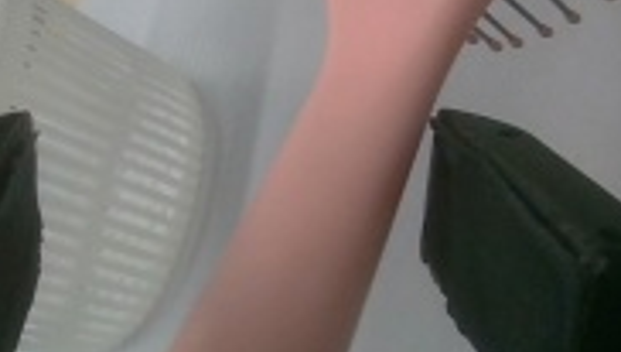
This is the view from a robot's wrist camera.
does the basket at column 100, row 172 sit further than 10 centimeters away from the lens yes
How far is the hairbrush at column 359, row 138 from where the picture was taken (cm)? roughly 10.0 centimeters
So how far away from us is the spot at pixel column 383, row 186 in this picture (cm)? roughly 9.9 centimeters
